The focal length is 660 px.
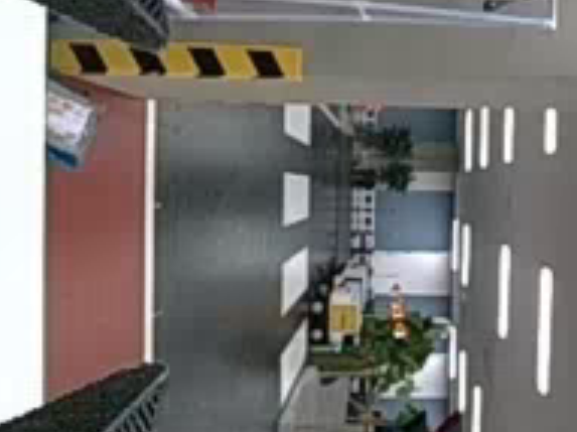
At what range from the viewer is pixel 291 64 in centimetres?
213.6

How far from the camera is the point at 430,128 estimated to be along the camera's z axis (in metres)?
12.565

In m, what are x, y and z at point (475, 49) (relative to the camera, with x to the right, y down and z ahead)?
(0.597, -0.532, 2.013)

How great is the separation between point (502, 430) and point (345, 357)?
2328mm

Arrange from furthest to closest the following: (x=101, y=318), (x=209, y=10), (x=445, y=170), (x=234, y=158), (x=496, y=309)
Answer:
(x=445, y=170)
(x=496, y=309)
(x=234, y=158)
(x=101, y=318)
(x=209, y=10)

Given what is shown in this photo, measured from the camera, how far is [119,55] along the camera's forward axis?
2228 mm

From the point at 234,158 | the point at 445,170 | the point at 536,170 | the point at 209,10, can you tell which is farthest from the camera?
the point at 445,170

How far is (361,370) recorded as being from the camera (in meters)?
8.728

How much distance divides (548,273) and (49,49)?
5.239 meters

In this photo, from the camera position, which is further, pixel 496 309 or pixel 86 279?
pixel 496 309

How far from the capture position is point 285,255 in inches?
278.21

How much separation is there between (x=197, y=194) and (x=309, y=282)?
515.5 cm

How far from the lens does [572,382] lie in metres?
5.286

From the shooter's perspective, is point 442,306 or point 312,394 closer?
point 312,394

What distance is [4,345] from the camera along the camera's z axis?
580 mm

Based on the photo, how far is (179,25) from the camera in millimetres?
2157

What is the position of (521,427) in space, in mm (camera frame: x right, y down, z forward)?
(2693, 2474, 7269)

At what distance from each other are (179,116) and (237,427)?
8.305ft

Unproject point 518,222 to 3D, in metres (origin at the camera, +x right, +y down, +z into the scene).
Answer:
(2.825, 0.078, 7.716)

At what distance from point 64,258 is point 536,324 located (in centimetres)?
560.3

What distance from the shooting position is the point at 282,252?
6.782 m

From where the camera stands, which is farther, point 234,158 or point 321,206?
point 321,206

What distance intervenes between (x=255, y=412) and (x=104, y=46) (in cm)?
408.3
